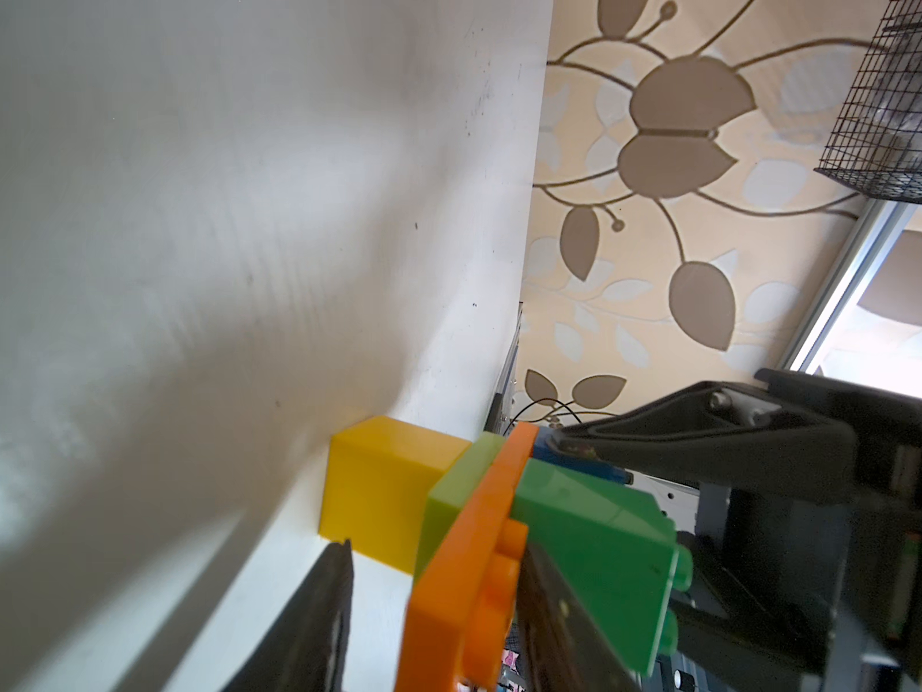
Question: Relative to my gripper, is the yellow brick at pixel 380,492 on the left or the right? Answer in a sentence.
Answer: Aligning the TCP with the yellow brick at pixel 380,492 requires a shift to the left.

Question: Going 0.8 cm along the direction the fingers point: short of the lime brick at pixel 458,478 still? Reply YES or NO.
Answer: YES

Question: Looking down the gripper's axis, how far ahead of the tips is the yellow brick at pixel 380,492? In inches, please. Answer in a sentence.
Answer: Only counting the approach direction, the yellow brick at pixel 380,492 is forward of the fingertip plane by 0.9 in.

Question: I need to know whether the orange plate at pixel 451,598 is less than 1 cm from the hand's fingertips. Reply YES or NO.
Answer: NO

